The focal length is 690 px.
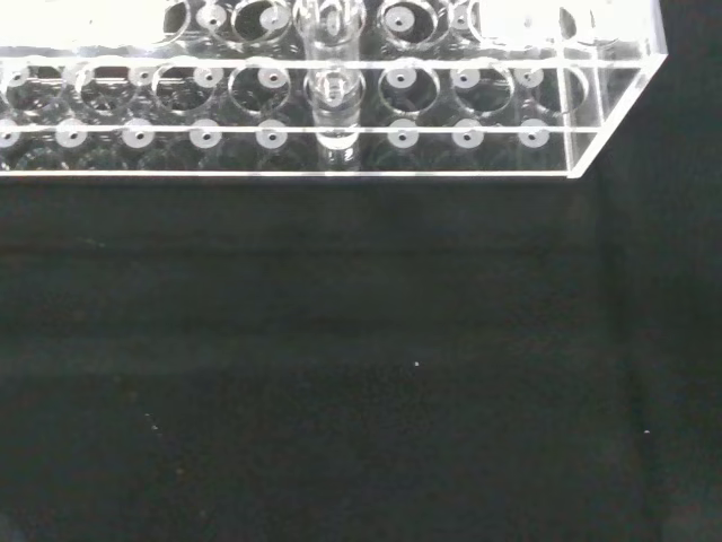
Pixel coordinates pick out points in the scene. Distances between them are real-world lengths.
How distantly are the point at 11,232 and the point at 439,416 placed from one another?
0.160 metres

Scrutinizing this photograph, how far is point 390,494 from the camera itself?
0.218 meters

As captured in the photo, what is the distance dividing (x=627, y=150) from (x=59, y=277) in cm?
20.8

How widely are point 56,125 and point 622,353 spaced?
199 mm

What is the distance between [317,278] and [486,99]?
8.3 cm

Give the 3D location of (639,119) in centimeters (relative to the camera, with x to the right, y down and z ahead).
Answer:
(10.4, -5.8, 26.2)

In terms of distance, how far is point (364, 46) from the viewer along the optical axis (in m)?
0.199

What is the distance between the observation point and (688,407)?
9.00 inches

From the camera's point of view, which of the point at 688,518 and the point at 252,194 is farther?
the point at 252,194

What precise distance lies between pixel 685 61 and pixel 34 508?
0.280 meters

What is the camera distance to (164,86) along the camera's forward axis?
8.80 inches

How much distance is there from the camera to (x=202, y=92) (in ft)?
0.730

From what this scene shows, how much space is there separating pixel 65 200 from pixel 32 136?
2.7cm

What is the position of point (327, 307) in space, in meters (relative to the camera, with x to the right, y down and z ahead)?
(-0.012, 0.012, 0.236)

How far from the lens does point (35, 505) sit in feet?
0.705

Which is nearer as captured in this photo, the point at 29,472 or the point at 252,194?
the point at 29,472

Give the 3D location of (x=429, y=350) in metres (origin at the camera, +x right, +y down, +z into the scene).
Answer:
(0.022, 0.026, 0.232)

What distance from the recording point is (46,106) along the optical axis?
22.2cm

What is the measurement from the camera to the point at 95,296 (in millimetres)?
236

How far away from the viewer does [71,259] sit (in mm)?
240

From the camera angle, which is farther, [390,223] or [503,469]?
[390,223]
